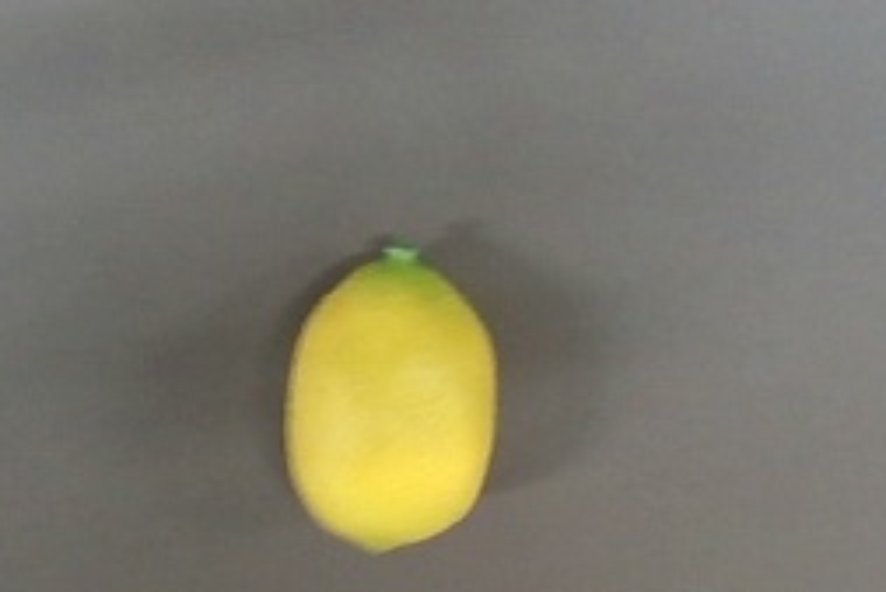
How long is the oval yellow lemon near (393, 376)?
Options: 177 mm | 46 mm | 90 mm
90 mm
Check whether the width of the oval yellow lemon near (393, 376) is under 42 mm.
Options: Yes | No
No
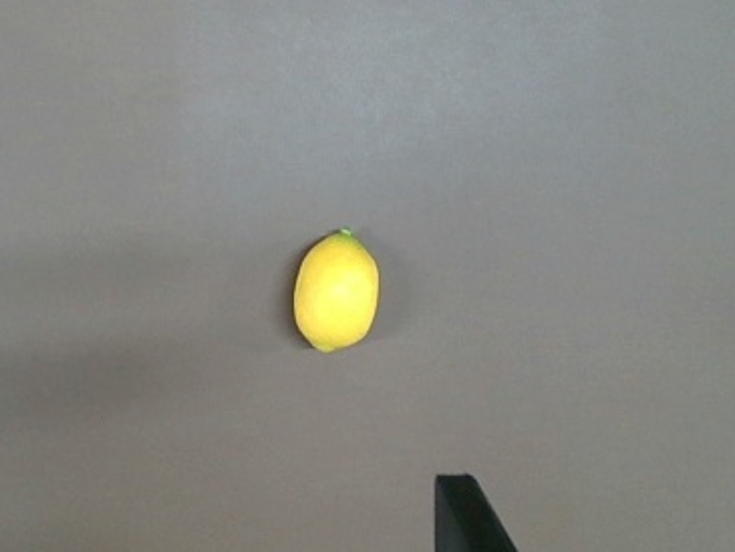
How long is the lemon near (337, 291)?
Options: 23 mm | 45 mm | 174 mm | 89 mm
89 mm
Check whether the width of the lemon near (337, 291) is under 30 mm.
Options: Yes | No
No
